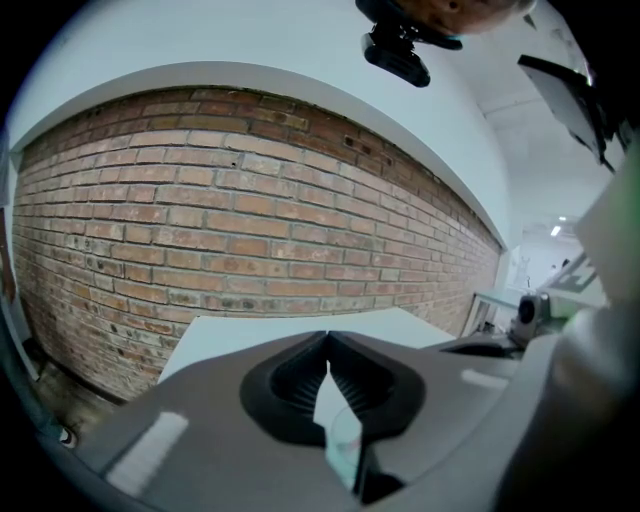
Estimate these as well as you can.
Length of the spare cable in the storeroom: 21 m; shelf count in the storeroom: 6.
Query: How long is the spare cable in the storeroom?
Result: The spare cable in the storeroom is 21 m long.
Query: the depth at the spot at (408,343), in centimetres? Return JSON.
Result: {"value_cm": 36.9}
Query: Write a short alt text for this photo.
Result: A fisheye view from a gripper with black jaws, facing a wall in a bright indoor space.
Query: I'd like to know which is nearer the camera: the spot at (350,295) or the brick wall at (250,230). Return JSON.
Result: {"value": "brick wall at (250,230)"}
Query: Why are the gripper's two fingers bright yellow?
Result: The gripper's fingers aren't yellow; they are black.
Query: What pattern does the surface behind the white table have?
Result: Rows of reddish-brown bricks with pale mortar
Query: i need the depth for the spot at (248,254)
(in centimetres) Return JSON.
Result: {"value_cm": 38.8}
